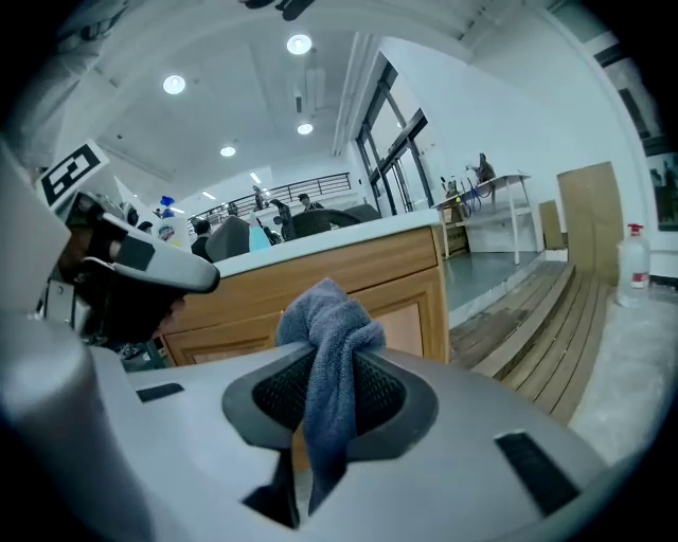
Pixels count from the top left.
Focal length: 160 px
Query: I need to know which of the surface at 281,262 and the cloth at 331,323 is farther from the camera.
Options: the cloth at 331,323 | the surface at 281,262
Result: the surface at 281,262
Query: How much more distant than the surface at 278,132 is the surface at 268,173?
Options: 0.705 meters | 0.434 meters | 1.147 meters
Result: 1.147 meters
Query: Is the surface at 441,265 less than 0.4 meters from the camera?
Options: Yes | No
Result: Yes
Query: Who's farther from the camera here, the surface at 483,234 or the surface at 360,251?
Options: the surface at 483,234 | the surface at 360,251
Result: the surface at 483,234
